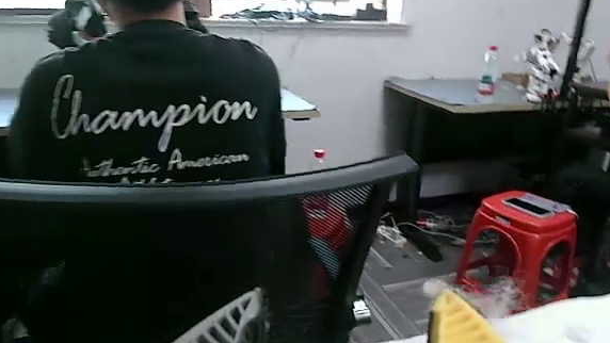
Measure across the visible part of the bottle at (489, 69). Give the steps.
Actual span ≈ 21.8 cm
Opposite edges: (483, 103), (495, 46)
Span in the image = √((495 - 483)² + (103 - 46)²) = 58 px
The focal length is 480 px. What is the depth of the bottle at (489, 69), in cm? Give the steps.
Distance from the camera = focal length · actual span / span in the image = 480 · 21.8 / 58 = 180.4 cm
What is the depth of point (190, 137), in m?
0.735
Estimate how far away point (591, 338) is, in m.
0.530
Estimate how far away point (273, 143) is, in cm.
84.7
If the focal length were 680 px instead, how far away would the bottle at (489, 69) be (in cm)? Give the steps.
Distance from the camera = focal length · actual span / span in the image = 680 · 21.8 / 58 = 255.6 cm
